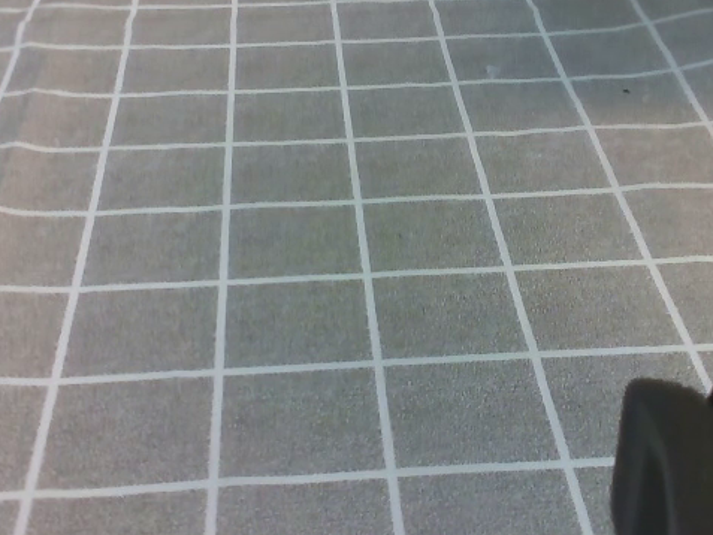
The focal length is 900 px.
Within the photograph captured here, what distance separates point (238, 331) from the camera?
0.285 meters

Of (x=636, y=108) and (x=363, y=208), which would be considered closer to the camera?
(x=363, y=208)

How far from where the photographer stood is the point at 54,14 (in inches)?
17.08

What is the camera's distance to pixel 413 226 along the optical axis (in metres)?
0.323

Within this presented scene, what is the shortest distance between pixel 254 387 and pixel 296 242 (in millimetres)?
65

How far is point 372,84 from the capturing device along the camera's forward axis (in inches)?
15.40

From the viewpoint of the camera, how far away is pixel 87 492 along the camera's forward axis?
0.242 metres

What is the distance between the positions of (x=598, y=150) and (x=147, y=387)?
0.197m

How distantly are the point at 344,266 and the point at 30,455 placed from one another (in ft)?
0.377

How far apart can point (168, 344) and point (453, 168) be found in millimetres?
132

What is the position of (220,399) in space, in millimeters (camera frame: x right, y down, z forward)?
(-40, 39, 265)

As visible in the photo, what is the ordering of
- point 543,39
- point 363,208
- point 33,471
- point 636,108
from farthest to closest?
point 543,39
point 636,108
point 363,208
point 33,471

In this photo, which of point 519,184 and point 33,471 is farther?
point 519,184

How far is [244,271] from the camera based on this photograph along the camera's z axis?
30.5 centimetres

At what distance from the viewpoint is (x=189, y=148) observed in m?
0.356

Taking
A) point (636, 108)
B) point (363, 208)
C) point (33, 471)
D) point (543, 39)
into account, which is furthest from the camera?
point (543, 39)

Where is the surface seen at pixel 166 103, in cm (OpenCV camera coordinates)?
(-7.9, -6.9, 37.9)

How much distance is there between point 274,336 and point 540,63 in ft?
0.644

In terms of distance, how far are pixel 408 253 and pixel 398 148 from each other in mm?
61

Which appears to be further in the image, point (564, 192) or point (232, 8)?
point (232, 8)

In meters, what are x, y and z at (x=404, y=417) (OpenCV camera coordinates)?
(0.014, 0.043, 0.261)

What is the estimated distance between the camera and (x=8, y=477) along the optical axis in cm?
24.6

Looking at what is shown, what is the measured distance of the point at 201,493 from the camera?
0.795 ft
